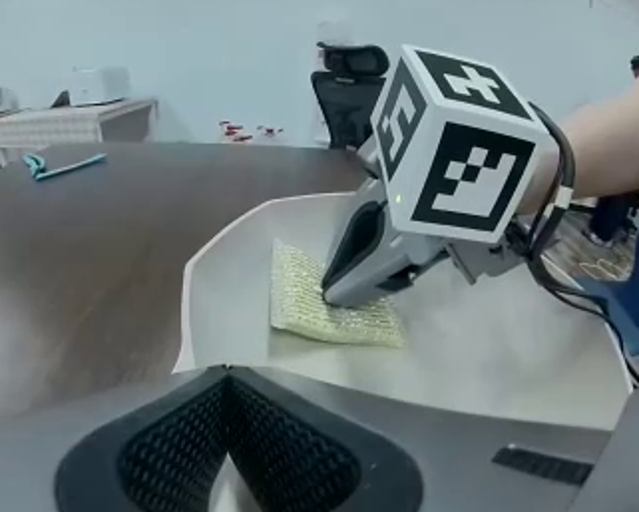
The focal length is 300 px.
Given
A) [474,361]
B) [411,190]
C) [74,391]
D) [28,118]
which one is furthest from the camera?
[28,118]

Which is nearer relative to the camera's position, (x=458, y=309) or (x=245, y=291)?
(x=245, y=291)

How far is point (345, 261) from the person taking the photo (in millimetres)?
262

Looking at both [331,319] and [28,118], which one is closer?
[331,319]

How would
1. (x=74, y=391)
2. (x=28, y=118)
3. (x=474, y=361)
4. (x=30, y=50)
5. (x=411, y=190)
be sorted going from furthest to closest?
(x=30, y=50) → (x=28, y=118) → (x=474, y=361) → (x=74, y=391) → (x=411, y=190)

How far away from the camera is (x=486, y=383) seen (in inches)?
9.96

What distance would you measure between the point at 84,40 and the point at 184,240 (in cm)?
322.4

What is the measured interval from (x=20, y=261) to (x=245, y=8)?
2752mm

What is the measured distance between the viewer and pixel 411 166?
5.51 inches

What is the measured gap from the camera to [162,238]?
1.206ft

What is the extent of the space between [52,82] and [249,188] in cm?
335.6

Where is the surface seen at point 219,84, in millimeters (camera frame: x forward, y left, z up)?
(2310, 813, 1530)

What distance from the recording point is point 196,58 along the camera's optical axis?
2.16m

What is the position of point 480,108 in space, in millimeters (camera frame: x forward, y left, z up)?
(123, -74, 61)

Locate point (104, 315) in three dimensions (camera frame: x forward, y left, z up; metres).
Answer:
(0.242, 0.204, -0.064)

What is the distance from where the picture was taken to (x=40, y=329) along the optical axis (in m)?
0.20

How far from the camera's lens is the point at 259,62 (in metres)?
2.27

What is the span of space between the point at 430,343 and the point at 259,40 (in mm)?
2745

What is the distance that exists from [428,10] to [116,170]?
296.1 cm

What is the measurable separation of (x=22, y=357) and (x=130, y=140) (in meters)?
2.55

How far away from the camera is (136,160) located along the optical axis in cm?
61.4

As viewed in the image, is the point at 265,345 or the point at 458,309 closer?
the point at 265,345

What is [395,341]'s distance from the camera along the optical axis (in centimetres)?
27.9
